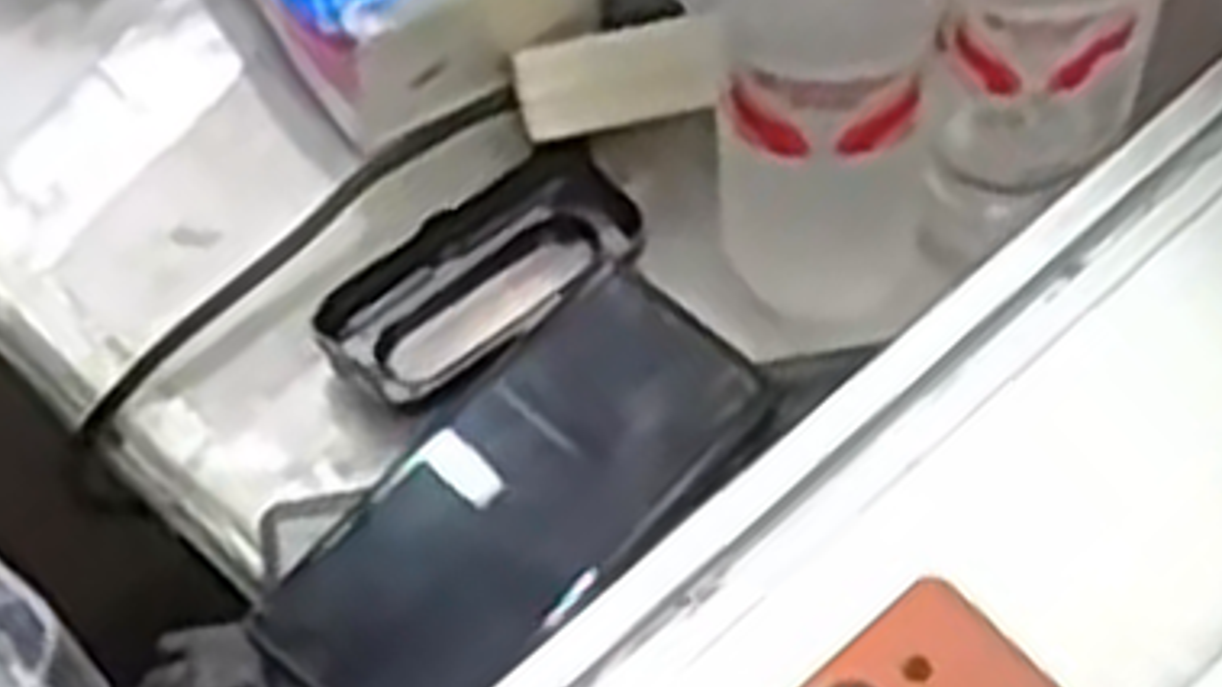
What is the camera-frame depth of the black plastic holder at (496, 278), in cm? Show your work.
Edges: (341, 375), (610, 178)
True size parallel to the image plane ~ 10.9 cm
Size in pixels = sqrt((610 - 341)**2 + (375 - 178)**2) = 333 px
Focal length ~ 2380 px
Distance = focal length * true size / size in pixels = 2380 * 10.9 / 333 = 77.9 cm
